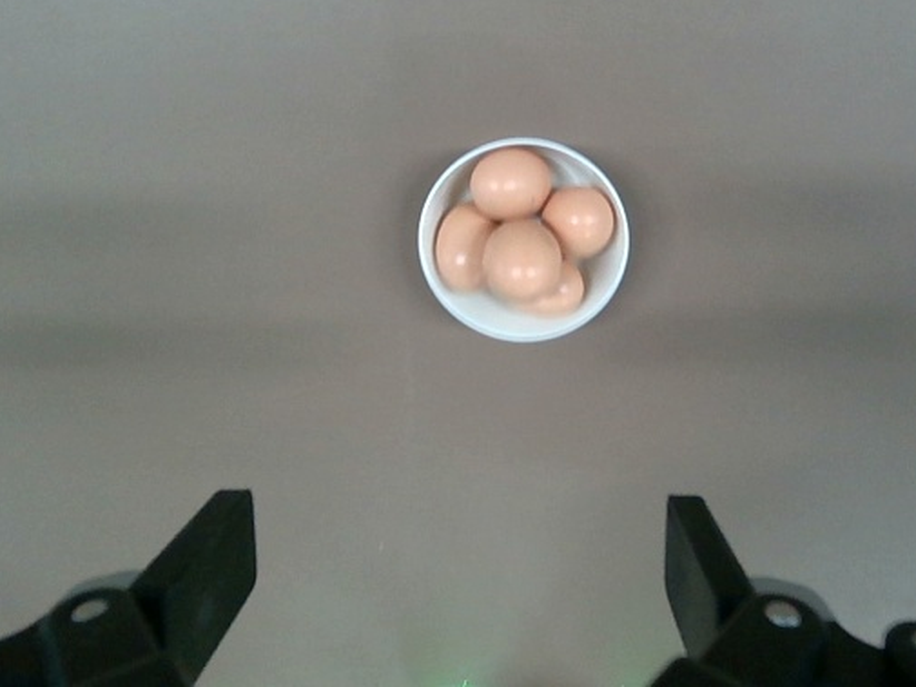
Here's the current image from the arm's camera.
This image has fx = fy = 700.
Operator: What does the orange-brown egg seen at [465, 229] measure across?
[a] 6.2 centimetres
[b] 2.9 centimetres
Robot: b
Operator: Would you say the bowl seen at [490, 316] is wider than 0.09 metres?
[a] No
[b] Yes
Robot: b
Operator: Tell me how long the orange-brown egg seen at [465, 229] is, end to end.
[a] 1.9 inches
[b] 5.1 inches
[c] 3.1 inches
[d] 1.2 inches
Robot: a
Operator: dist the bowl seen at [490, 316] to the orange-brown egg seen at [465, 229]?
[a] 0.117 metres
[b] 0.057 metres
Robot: b
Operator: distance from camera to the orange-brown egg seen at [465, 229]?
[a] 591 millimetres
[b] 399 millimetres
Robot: b
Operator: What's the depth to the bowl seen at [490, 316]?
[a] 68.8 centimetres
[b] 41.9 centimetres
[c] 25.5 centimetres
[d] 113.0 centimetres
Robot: b
